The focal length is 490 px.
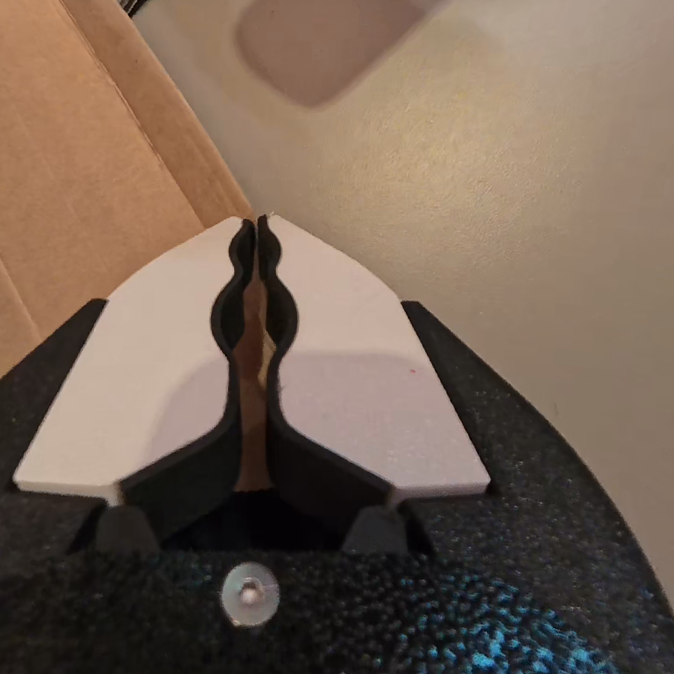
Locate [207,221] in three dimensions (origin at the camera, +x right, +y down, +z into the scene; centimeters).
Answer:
(-4.4, -3.9, 15.5)

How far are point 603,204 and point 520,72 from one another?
0.150 feet

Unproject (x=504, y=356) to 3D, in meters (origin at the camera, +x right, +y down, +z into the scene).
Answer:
(0.047, 0.004, 0.155)

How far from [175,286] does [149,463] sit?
40mm

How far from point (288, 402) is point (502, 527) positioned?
31mm

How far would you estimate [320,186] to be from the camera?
15.3 centimetres

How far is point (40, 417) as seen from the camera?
0.068 metres

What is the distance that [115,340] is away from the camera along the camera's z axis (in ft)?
0.265

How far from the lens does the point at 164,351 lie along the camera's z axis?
81mm

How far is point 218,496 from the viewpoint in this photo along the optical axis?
0.254ft

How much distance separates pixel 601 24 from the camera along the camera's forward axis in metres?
0.144

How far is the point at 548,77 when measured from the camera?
0.146 meters

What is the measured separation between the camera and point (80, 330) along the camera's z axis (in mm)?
82

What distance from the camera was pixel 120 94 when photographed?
0.496 feet

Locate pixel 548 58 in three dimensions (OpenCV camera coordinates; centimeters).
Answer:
(6.1, -8.3, 14.5)
